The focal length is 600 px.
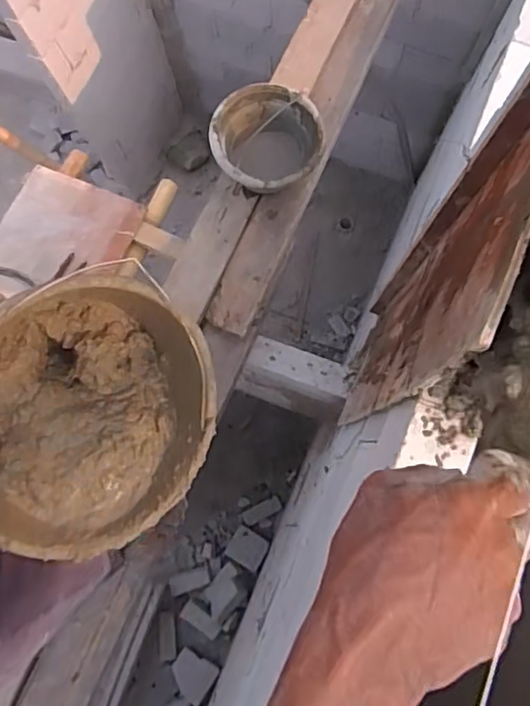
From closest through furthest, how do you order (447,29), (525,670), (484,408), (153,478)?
(484,408)
(153,478)
(525,670)
(447,29)

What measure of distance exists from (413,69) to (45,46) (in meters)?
1.46

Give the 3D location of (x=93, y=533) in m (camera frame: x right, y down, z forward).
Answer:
(-0.160, 0.161, 0.609)

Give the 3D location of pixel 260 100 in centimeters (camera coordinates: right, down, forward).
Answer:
(-1.1, -59.6, 131.0)

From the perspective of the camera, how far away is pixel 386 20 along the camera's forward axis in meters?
1.54

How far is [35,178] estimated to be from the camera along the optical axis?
4.888 ft

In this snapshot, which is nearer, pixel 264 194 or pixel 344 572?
pixel 344 572

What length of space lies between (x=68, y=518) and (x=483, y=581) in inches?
16.69

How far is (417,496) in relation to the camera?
1.055 feet

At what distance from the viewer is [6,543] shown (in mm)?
561

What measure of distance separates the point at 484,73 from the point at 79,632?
2136 millimetres

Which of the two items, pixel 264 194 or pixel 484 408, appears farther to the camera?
pixel 264 194

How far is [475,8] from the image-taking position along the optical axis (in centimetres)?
189.2

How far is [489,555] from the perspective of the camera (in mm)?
308

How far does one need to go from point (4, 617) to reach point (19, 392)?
0.22 meters

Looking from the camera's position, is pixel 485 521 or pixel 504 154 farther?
pixel 504 154

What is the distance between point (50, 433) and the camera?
625mm

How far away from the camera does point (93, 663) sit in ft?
4.24

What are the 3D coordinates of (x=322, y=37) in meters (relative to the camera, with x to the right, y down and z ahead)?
(0.157, -0.856, 1.481)

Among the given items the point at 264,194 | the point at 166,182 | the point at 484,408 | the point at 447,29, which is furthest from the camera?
the point at 447,29

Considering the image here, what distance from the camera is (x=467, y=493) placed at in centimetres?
31.3

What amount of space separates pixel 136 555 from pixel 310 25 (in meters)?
1.36

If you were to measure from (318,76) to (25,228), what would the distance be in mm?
847
